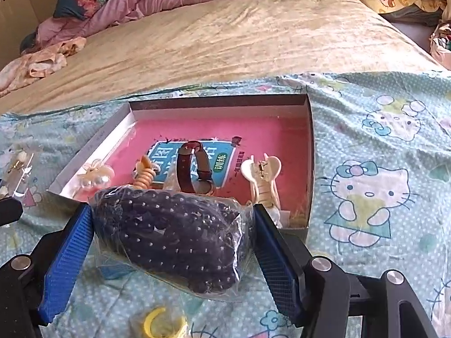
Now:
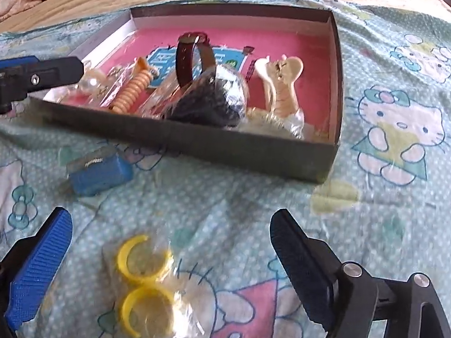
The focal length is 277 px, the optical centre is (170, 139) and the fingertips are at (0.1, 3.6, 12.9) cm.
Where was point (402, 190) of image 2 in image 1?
[368, 250]
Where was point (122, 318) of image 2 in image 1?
out of view
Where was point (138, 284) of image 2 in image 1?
out of view
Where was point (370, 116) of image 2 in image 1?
[341, 191]
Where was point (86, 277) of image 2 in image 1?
out of view
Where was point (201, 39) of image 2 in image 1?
[196, 149]
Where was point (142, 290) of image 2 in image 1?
out of view
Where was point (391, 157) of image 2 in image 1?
[359, 224]
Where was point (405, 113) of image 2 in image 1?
[373, 181]
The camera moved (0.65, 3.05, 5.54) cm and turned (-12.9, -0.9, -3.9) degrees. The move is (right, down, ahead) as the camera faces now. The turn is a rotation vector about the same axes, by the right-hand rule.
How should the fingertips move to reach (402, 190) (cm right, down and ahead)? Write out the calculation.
Match in image 1: (368, 250)
Lens distortion: too large to triangulate
Depth ≈ 14.2 cm
Right of the camera ≈ 16.5 cm
Down from the camera ≈ 3.6 cm
Offset = (right, down, depth) − fingertips = (16.5, 3.6, 14.2) − (0.1, 3.6, 12.9) = (16.4, 0.0, 1.3) cm
Is that point where the fingertips would close? no
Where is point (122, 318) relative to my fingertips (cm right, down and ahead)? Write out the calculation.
Match in image 1: out of view, so can't triangulate
Depth ≈ 14.1 cm
Right of the camera ≈ -2.9 cm
Down from the camera ≈ 11.0 cm
Offset = (right, down, depth) − fingertips = (-2.9, 11.0, 14.1) − (0.1, 3.6, 12.9) = (-3.0, 7.4, 1.2) cm
Is that point where the fingertips would close? no
